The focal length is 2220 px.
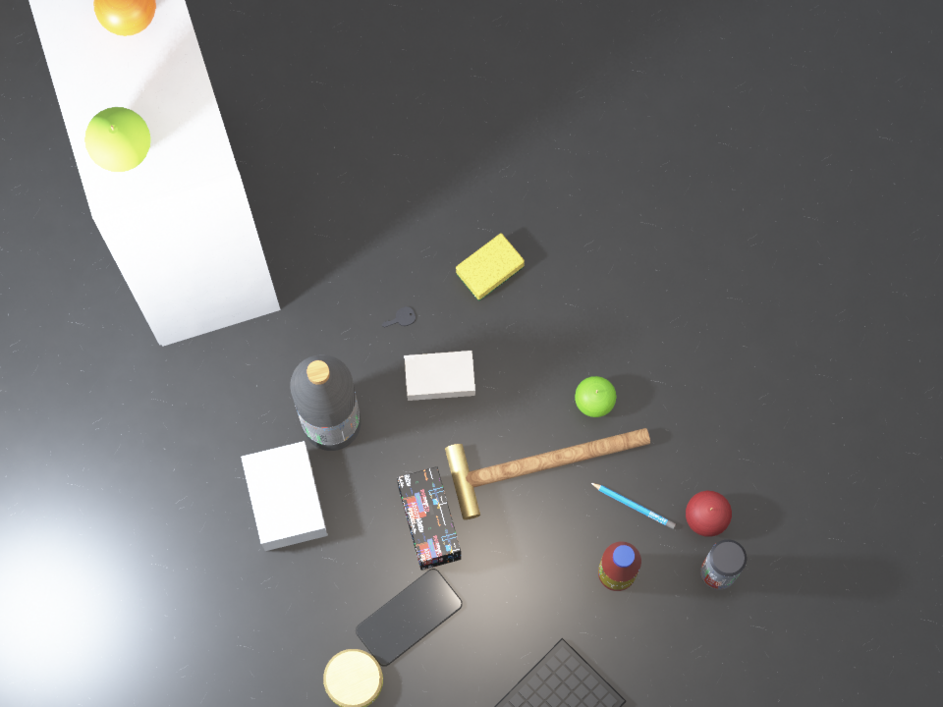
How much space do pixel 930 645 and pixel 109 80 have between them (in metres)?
1.44

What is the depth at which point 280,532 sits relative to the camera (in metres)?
3.22

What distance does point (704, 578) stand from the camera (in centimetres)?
324.8

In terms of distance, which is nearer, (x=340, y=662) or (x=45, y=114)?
(x=340, y=662)

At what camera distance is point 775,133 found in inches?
135.84

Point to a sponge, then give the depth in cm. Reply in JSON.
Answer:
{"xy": [489, 267], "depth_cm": 336.0}

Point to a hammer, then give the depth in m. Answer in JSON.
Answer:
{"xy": [529, 464], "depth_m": 3.290}

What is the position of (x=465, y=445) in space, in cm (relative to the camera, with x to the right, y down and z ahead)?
(-1.0, 13.7, 332.4)

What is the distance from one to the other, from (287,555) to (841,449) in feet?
2.76

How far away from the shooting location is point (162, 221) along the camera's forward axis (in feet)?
9.34

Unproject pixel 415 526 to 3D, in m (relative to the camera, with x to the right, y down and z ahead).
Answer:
(-0.082, 0.251, 3.213)

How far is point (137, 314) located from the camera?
3375mm

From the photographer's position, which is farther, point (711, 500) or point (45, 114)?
point (45, 114)

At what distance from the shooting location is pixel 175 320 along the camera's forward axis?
3261mm

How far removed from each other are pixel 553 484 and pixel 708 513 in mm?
238

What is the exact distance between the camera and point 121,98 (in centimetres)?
280.5

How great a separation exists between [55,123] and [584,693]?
1198mm

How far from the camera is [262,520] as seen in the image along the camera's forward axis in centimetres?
322.6
